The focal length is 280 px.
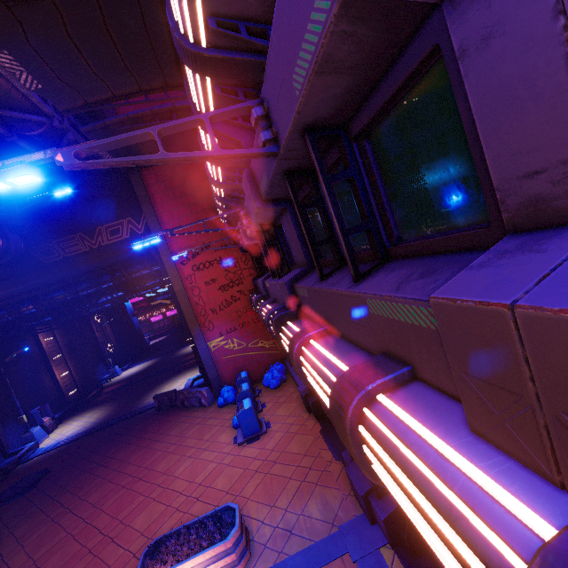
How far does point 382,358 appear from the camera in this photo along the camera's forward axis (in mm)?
2428

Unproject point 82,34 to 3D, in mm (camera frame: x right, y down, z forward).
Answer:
(-4902, -6065, 6895)

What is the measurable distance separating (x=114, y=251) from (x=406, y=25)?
1734 cm

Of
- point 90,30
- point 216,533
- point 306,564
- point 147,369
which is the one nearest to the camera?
point 306,564

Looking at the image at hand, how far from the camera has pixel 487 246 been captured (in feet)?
5.84

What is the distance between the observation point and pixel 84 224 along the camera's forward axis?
15672mm

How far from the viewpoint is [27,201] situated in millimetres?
13969

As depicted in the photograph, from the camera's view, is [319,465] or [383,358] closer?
[383,358]

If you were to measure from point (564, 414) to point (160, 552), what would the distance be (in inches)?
333

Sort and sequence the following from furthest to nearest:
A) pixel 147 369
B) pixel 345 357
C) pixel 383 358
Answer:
pixel 147 369 > pixel 345 357 > pixel 383 358

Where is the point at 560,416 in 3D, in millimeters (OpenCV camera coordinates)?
(950, 456, 976)

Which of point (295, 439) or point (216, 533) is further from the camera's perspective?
point (295, 439)

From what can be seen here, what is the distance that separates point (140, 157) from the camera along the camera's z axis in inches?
119

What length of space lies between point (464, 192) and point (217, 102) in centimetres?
431

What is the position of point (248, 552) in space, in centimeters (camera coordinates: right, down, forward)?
(-76, 580, 614)

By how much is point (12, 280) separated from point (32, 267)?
110 centimetres

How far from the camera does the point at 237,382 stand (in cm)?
1377

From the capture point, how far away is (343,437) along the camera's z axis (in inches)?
88.0

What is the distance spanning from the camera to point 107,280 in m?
19.4

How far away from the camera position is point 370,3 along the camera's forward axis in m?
1.51

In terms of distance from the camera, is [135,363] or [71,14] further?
[135,363]

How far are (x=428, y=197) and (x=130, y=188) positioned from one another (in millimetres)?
17623

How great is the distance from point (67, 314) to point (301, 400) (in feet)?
60.5
